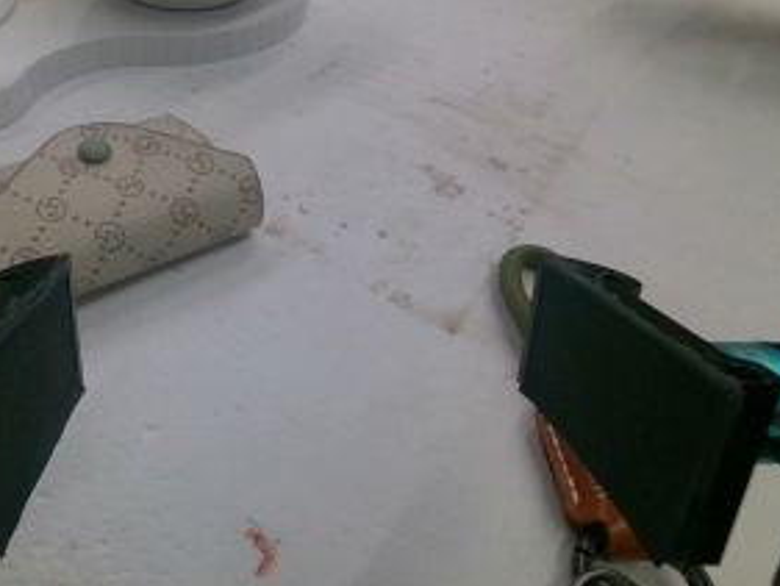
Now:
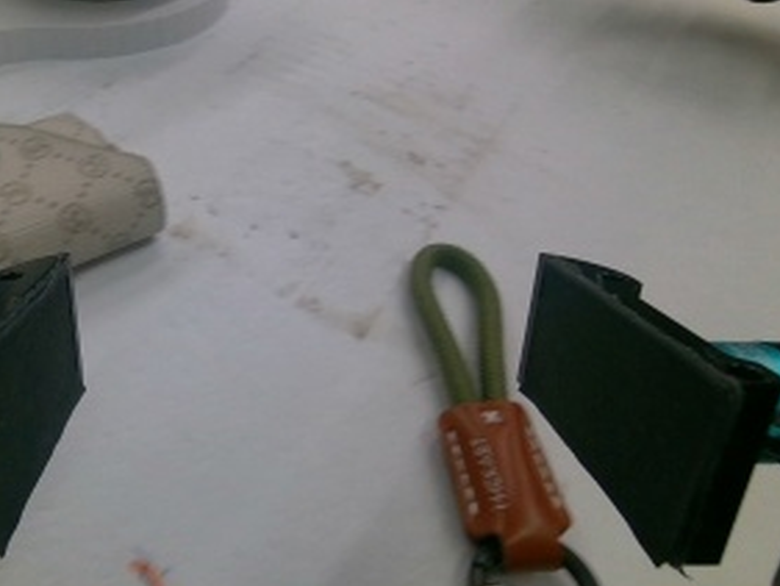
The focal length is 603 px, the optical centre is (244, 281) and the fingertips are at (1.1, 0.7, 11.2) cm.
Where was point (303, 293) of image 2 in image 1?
[395, 289]
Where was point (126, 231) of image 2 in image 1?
[228, 226]
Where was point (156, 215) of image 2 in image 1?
[256, 211]
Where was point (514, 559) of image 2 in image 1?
[617, 547]
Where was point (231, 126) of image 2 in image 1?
[317, 130]
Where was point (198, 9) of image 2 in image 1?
[279, 19]
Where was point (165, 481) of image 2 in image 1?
[272, 459]
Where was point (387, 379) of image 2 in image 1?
[481, 373]
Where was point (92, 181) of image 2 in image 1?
[200, 178]
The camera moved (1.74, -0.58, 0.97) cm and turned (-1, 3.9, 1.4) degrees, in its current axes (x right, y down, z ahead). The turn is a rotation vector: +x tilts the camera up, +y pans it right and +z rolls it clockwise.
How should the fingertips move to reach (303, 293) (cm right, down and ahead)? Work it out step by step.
Same point in image 1: (395, 289)
Lens distortion: small
Without the rotation = (395, 289) rotated by (1, -3.9, -1.4) degrees = (352, 275)
Parallax in x = 352 - 303 = 49 px
Pixels from centre = 352 - 244 = 108 px
Depth = (focal length · move right - pixels from centre · move ahead) / parallax = (603 · 1.74 - 108 · 0.97) / 49 = (1049.22 - 104.76) / 49 = 944.46 / 49 = 19.3 cm
Right of the camera = (x - centre x) · depth / focal length = (303 - 244) · 19.3 / 603 = 1.9 cm
Down from the camera = (y - centre y) · depth / focal length = (293 - 281) · 19.3 / 603 = 0.4 cm
From the fingertips = (right, down, depth) - fingertips = (1.9, 0.4, 19.3) - (1.1, 0.7, 11.2) = (0.8, -0.3, 8.1) cm
Would the fingertips close on that exact spot? no
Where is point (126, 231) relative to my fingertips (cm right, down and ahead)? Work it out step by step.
Same point in image 1: (228, 226)
Lens distortion: small
Without the rotation = (228, 226) rotated by (1, -3.9, -1.4) degrees = (185, 216)
Parallax in x = 185 - 126 = 59 px
Pixels from centre = 185 - 244 = -59 px
Depth = (focal length · move right - pixels from centre · move ahead) / parallax = (603 · 1.74 - (-59) · 0.97) / 59 = (1049.22 - (-57.23)) / 59 = 1106.45 / 59 = 18.8 cm
Right of the camera = (x - centre x) · depth / focal length = (126 - 244) · 18.8 / 603 = -3.7 cm
Down from the camera = (y - centre y) · depth / focal length = (231 - 281) · 18.8 / 603 = -1.6 cm
From the fingertips = (right, down, depth) - fingertips = (-3.7, -1.6, 18.8) - (1.1, 0.7, 11.2) = (-4.8, -2.3, 7.6) cm
Would the fingertips close on that exact spot? no
